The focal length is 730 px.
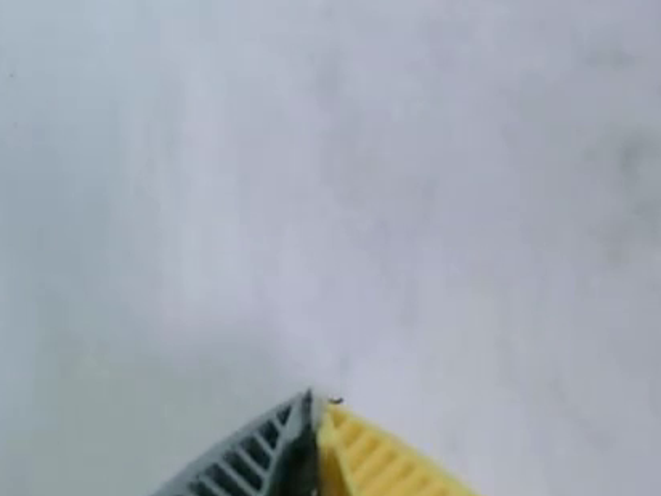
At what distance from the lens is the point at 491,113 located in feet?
0.505

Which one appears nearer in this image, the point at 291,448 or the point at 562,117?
the point at 291,448

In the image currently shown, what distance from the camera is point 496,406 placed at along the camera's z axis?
0.143m

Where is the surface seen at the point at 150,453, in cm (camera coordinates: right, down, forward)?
(-3.9, 4.4, 15.6)

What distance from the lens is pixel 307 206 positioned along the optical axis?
0.158 meters

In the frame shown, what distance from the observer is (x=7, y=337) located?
0.168m

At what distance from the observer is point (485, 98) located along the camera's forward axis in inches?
6.09

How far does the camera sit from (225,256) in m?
0.160

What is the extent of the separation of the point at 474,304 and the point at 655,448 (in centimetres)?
4.4

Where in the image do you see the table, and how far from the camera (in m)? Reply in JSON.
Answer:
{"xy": [95, 158], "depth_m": 0.171}

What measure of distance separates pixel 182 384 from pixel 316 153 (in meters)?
0.058

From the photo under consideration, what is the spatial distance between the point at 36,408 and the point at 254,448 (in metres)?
0.073

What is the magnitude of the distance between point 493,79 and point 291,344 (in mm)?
70

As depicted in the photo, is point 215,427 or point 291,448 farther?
point 215,427

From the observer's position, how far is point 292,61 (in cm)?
16.5

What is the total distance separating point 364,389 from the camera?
14.9cm

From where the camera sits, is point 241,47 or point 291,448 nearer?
point 291,448

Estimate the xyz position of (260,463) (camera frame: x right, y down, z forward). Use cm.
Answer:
(-1.1, 3.3, 11.2)
